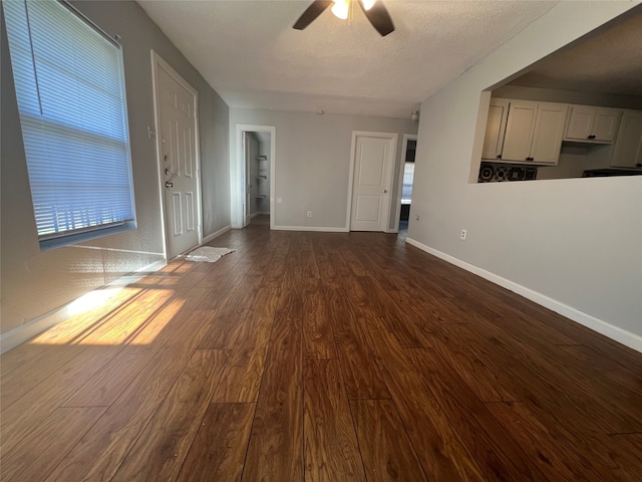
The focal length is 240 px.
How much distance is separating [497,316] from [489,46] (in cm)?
263

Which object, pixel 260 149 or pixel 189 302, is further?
pixel 260 149

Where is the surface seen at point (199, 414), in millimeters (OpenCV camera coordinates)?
(-450, 638, 899)

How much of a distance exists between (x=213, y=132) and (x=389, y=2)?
305cm

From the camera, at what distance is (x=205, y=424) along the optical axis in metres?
0.86

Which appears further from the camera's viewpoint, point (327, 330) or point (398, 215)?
point (398, 215)

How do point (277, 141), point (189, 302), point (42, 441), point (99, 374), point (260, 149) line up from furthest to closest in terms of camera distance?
point (260, 149) > point (277, 141) > point (189, 302) > point (99, 374) > point (42, 441)

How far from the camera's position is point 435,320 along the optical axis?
1660 mm

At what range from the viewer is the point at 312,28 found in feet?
7.49

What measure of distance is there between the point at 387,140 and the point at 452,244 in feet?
9.44

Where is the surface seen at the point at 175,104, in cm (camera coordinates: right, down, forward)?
(-163, -151, 271)

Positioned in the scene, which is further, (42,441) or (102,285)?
(102,285)

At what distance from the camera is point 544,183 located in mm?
2010

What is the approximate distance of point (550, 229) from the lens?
1.94 m

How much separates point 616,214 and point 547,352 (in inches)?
40.0

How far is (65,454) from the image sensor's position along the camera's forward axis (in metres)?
0.75

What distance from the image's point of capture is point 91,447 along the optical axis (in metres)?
0.78

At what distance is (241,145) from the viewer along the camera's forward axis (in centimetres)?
482

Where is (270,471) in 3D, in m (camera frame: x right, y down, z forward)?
(-0.15, 0.69, 0.73)

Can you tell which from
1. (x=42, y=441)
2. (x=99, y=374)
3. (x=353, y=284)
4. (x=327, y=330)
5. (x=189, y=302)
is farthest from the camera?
(x=353, y=284)

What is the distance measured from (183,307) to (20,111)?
4.36ft

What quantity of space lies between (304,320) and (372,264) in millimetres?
1550

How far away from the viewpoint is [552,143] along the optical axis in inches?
127
